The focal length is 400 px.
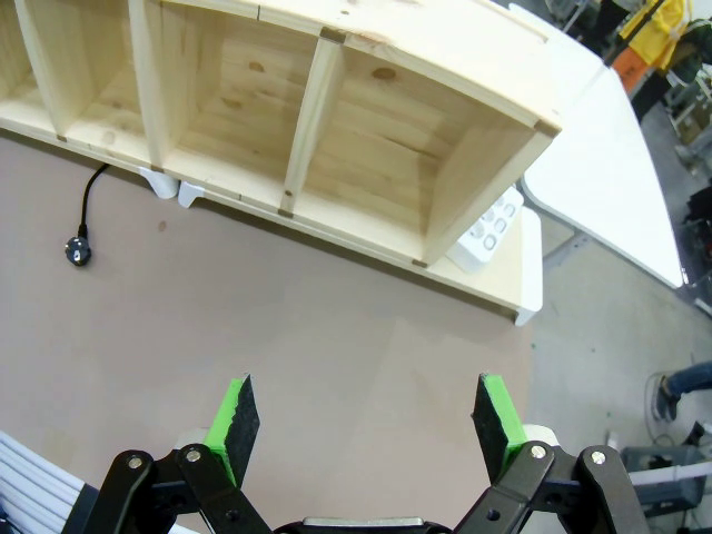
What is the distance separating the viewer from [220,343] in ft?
1.574

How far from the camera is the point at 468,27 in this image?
329mm

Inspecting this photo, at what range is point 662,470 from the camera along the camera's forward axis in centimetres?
120.7

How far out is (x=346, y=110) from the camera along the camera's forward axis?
1.820ft

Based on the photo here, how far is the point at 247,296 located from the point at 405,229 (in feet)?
0.751

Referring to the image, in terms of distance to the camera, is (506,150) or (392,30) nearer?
(392,30)

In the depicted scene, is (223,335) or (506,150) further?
(223,335)

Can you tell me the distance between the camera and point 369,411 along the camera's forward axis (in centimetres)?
49.8

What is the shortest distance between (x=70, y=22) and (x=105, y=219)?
11.43 inches

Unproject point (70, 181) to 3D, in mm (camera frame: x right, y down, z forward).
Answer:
(-439, -146, 501)

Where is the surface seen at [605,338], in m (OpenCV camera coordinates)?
(1.346, 0.333, 1.877)

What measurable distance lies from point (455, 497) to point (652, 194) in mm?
1112

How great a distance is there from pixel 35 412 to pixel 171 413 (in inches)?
7.48

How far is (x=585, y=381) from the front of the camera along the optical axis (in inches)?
67.97

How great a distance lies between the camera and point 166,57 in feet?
1.178

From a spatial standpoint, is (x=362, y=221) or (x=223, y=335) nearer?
(x=223, y=335)

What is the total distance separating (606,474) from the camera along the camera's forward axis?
77mm
